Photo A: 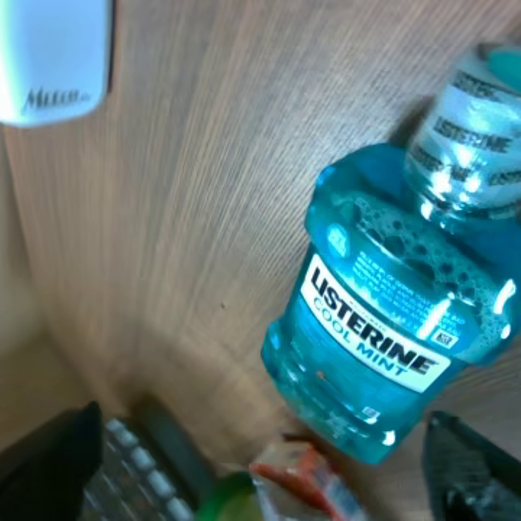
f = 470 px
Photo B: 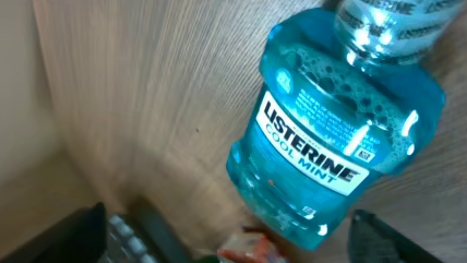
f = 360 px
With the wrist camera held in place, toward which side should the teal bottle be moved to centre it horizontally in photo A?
left
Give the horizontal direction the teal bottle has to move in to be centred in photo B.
left
